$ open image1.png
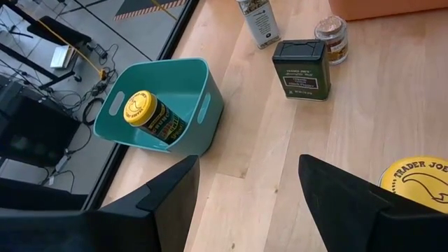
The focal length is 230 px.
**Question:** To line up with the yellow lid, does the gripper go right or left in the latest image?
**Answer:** Left

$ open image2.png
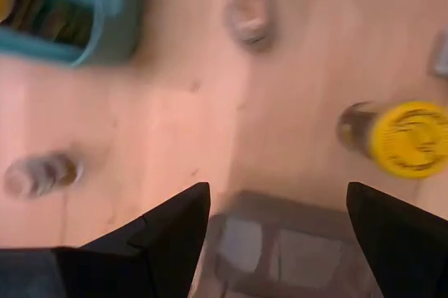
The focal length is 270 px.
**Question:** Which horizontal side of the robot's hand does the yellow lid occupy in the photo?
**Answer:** Right

